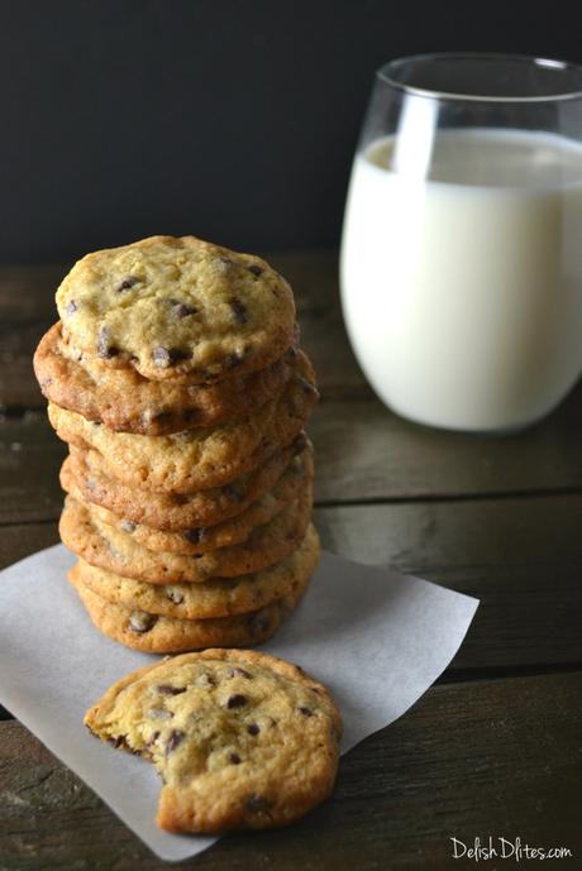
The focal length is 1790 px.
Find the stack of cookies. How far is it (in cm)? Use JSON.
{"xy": [182, 441], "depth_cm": 50.0}
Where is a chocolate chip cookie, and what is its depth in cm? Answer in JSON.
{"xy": [198, 444], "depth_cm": 50.0}
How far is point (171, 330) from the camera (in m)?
0.492
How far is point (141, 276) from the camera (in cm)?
51.0
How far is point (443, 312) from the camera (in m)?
0.654
